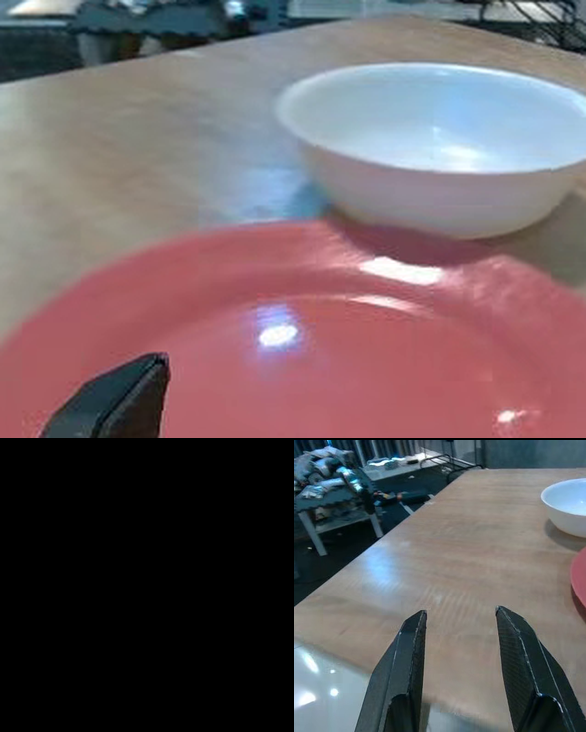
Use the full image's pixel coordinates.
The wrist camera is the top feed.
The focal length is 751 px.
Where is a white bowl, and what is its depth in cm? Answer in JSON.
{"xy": [445, 143], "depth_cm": 41.2}
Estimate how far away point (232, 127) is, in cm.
46.8
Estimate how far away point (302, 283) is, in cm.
27.6
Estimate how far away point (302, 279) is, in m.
0.277
